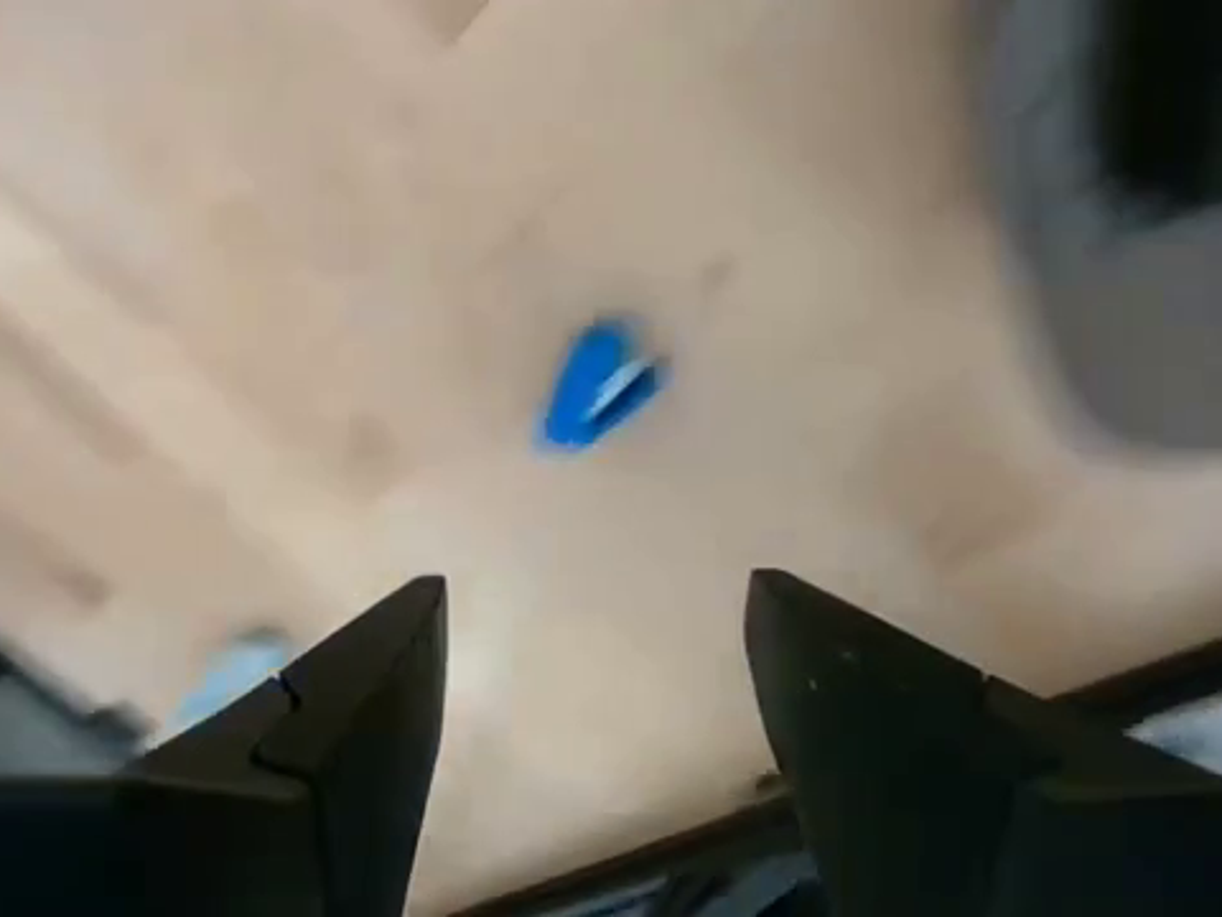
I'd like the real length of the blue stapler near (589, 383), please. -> 3.5 cm
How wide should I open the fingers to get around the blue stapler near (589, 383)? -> 2.4 cm
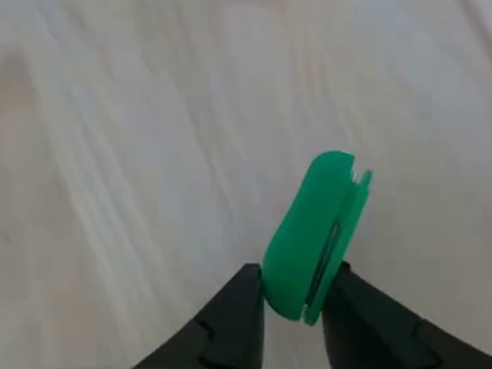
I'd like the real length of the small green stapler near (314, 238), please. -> 3.8 cm
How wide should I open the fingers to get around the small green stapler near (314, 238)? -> 1.5 cm
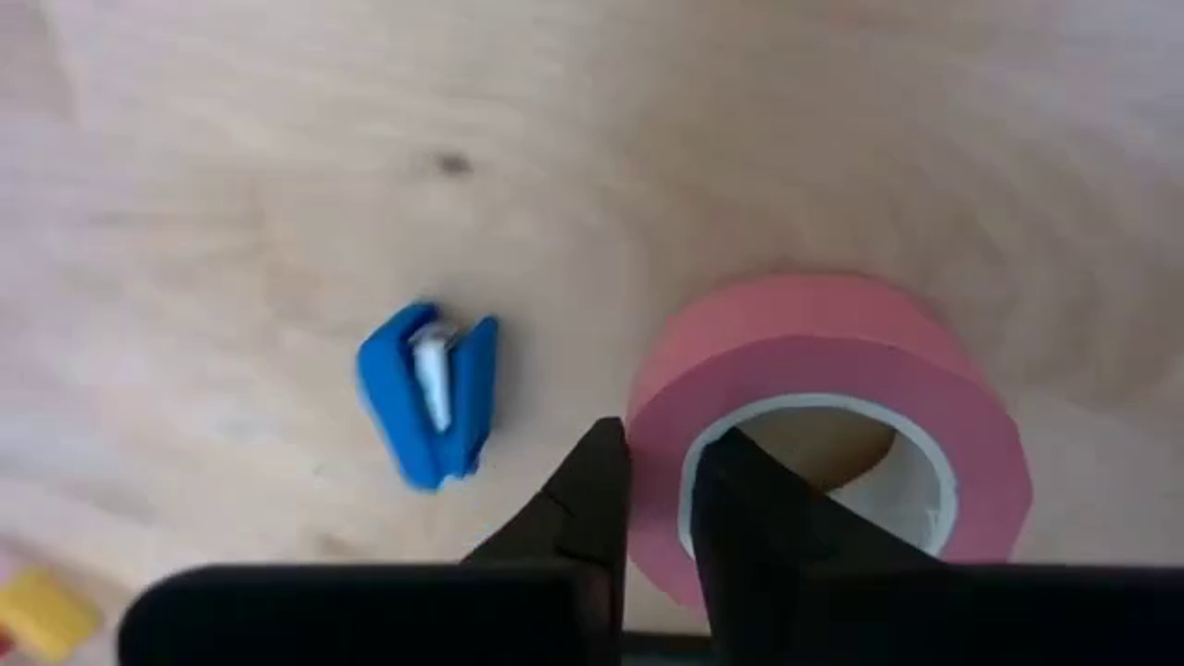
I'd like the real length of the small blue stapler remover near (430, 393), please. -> 3.9 cm
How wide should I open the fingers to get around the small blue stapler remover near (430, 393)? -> 2.7 cm
